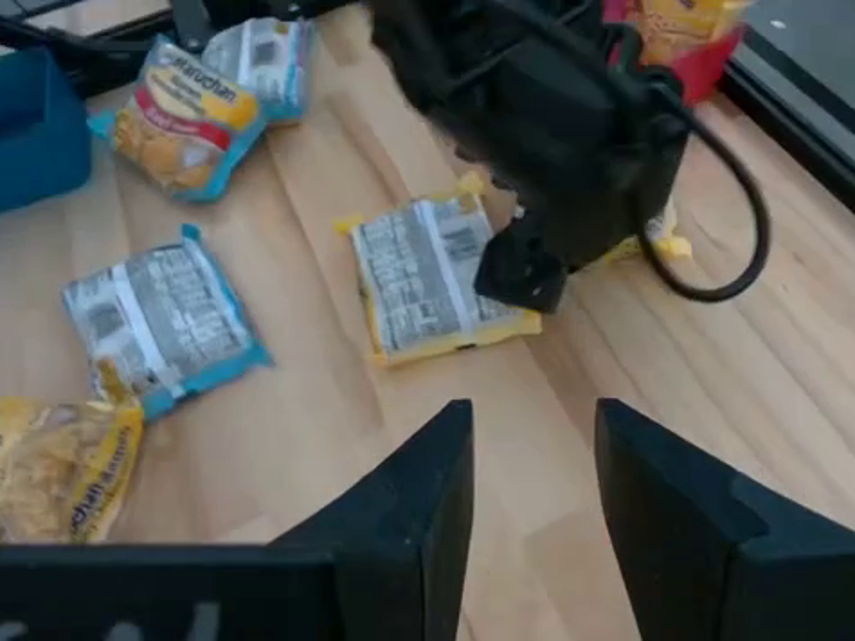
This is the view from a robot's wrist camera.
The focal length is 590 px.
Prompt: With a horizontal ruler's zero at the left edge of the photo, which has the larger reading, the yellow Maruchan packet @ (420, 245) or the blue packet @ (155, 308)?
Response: the yellow Maruchan packet

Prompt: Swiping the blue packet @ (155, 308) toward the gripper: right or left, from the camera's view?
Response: right

